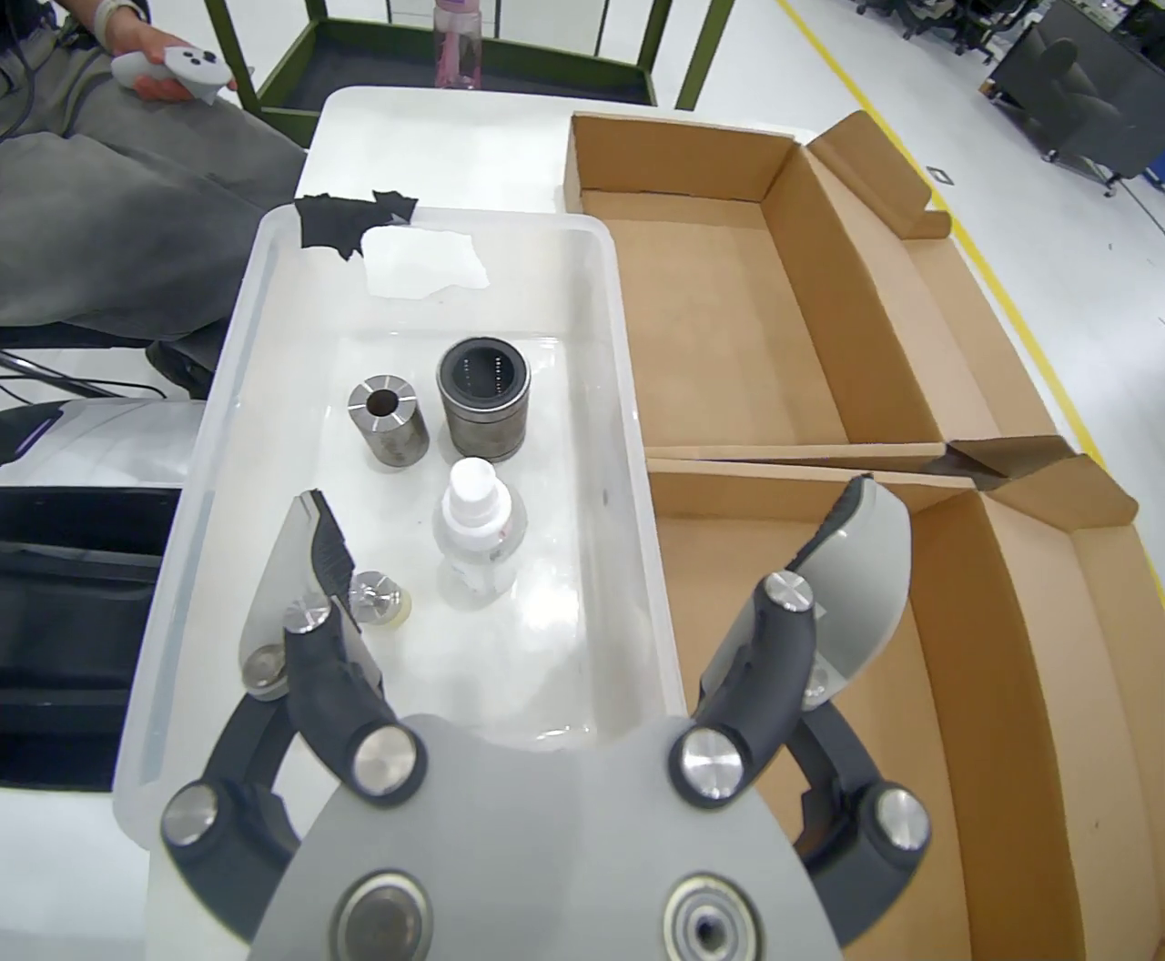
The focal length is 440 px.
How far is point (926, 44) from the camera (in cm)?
274.0
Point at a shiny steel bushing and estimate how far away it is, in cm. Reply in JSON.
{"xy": [382, 405], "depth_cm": 25.9}
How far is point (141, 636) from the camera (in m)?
0.49
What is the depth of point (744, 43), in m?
2.06
